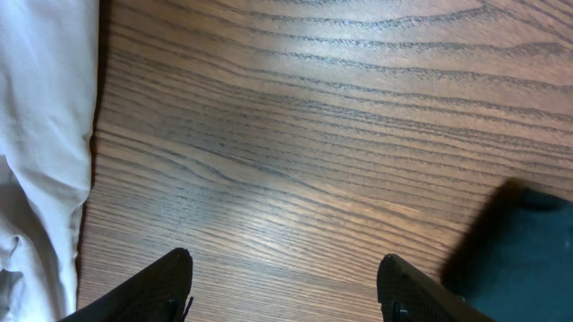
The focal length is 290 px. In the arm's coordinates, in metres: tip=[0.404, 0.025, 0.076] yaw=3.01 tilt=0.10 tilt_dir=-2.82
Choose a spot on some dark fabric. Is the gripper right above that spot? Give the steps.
Dark fabric: pixel (512, 280)
Going straight down, the gripper lands at: (274, 161)
Offset right in the picture ~ 0.163 m
Offset up in the picture ~ -0.085 m
Picture right, in the arm's axes = (cos(yaw), sin(yaw)) = (cos(3.01), sin(3.01)) = (-0.991, 0.131)
Picture up, in the arm's axes = (-sin(yaw), cos(yaw)) = (-0.131, -0.991)
Move = offset right * picture right + offset up * picture up = 0.163 * (-0.991, 0.131) + (-0.085) * (-0.131, -0.991) = (-0.150, 0.106) m
Target = tip + move = (0.404, 0.025) + (-0.150, 0.106) = (0.254, 0.131) m
Length of the move = sqrt((-0.150)**2 + 0.106**2) = 0.184 m
Lined up (within 0.02 m)? 0.184 >= 0.02, so no
